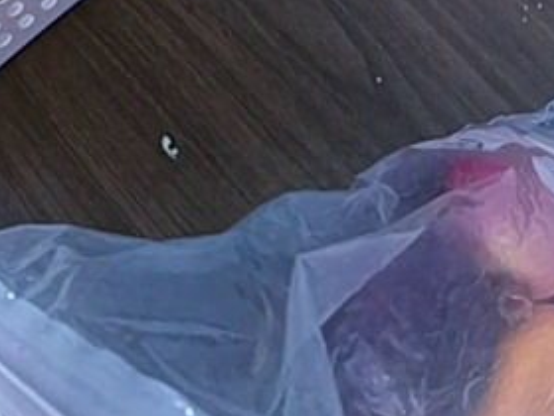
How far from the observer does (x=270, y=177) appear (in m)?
0.319

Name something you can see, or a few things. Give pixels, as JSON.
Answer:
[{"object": "zip-top bag", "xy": [171, 323]}]

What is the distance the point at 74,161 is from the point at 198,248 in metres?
0.079

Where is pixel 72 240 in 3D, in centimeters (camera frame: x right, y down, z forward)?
(-9.9, 1.6, 31.6)

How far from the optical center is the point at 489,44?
327 millimetres

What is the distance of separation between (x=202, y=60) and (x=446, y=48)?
123 mm

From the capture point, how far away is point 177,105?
32.7 centimetres

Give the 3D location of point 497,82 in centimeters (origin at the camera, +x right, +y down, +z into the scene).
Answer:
(11.1, -6.4, 32.3)

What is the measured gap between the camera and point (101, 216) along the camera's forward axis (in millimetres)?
319

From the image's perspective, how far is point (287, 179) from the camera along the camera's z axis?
0.319 meters

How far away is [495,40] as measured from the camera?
0.327m

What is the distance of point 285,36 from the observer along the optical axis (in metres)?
0.331

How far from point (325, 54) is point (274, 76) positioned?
2.8cm

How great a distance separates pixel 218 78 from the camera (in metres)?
0.329
